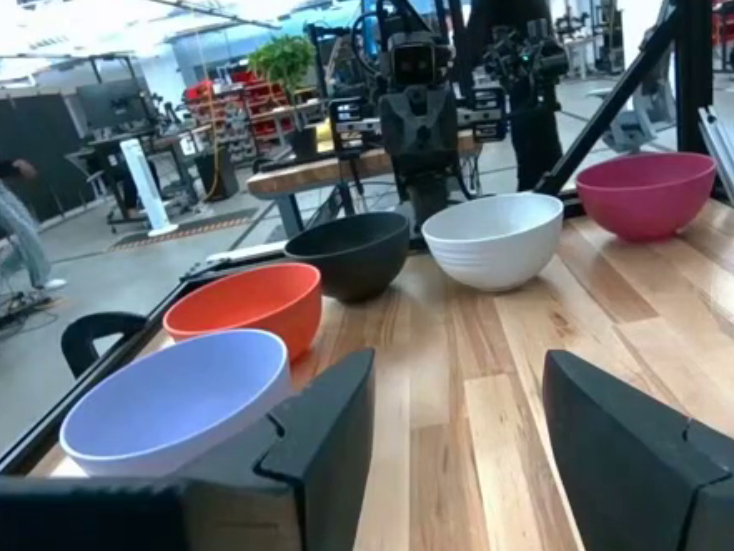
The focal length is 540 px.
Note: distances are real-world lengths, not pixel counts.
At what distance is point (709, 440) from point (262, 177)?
187.4 cm

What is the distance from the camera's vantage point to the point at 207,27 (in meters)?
4.800

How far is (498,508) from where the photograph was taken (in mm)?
304

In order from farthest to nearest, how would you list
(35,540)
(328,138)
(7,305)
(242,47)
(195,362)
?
(242,47)
(7,305)
(328,138)
(195,362)
(35,540)

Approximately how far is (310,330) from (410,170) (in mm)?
297

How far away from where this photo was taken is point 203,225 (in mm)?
5263

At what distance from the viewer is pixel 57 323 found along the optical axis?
3771 millimetres

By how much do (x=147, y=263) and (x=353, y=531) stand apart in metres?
4.776

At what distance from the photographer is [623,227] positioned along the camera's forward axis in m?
0.581

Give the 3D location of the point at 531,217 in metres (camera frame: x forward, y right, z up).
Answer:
(0.605, 0.190, 0.067)

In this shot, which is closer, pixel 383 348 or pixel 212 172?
pixel 383 348

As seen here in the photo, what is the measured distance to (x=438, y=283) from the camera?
629 mm

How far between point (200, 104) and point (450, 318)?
5025 millimetres

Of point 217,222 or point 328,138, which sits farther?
point 217,222

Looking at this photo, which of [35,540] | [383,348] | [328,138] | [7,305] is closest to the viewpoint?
[35,540]

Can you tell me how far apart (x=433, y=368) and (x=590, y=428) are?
386 millimetres

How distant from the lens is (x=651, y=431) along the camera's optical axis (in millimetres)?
68

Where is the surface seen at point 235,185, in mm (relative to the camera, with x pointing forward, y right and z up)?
(5595, -1305, 905)

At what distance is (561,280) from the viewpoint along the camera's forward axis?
557 millimetres

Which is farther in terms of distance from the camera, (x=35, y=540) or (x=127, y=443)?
(x=127, y=443)

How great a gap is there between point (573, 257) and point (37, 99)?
576.2 centimetres

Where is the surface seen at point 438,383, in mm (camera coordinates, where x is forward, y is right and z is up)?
(437, 59, -89)

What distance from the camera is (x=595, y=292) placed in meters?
0.515
